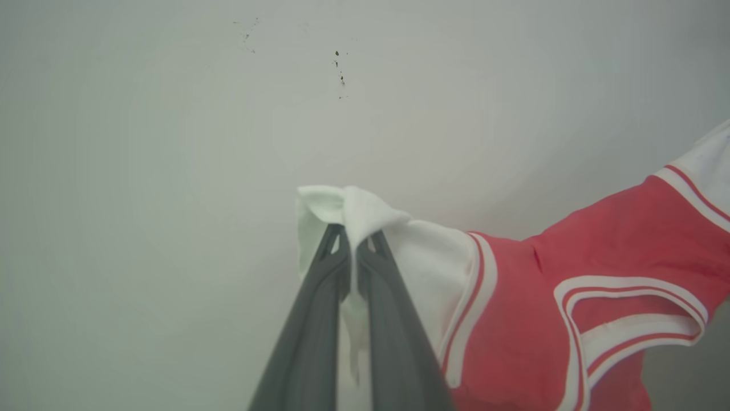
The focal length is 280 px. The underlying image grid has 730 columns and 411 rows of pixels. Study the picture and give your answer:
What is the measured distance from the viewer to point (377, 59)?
35.1 cm

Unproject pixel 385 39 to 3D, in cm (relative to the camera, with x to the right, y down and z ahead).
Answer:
(2.7, -19.5, 34.7)

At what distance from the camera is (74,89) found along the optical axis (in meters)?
0.27

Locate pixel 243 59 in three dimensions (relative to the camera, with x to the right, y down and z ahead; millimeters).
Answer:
(-134, -152, 308)

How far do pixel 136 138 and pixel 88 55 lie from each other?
0.09 metres

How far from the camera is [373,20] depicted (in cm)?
33.9

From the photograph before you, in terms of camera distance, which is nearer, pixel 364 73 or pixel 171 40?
pixel 171 40

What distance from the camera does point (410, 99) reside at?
1.232ft

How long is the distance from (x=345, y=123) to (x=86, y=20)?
0.927ft

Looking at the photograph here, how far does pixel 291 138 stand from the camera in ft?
1.14

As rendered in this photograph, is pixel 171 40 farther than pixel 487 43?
No

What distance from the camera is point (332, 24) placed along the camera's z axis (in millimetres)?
326

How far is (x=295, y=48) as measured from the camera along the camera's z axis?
321mm

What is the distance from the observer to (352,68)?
1.133 ft

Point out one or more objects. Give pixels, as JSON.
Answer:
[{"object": "garment", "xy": [615, 240]}]

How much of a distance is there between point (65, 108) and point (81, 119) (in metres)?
0.02

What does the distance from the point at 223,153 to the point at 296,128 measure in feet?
0.30
